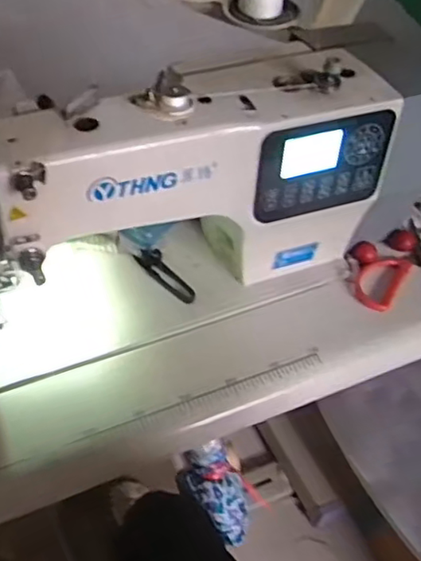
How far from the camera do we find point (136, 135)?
0.536 m

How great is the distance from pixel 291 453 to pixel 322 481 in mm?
86

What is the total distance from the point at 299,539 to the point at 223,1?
1041 millimetres

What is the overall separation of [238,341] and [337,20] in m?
0.544

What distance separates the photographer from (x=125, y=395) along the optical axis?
0.594 metres

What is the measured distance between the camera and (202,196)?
1.971ft

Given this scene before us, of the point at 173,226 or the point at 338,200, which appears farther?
the point at 173,226

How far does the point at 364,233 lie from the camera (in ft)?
3.142

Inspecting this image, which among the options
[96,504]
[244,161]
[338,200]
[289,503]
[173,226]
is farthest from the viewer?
[289,503]

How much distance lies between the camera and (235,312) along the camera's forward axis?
0.675m

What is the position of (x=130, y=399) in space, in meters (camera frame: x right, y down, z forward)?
(-0.078, 0.117, 0.595)

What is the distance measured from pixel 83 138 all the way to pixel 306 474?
99.8 cm

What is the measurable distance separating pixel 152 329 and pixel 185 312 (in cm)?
4.4

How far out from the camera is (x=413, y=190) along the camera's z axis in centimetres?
86.7

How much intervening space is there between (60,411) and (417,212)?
534 millimetres

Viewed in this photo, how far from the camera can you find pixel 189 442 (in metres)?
0.605

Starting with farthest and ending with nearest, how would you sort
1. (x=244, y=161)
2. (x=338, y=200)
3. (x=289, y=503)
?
1. (x=289, y=503)
2. (x=338, y=200)
3. (x=244, y=161)

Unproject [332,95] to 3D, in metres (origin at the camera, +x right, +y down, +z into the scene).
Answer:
(0.117, -0.179, 0.600)

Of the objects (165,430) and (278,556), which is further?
(278,556)

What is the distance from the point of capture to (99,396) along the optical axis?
1.932ft

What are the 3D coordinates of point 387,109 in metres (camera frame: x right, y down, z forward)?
(0.173, -0.169, 0.616)

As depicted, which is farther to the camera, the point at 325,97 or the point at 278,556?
the point at 278,556

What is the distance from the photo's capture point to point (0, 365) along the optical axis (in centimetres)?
61.7
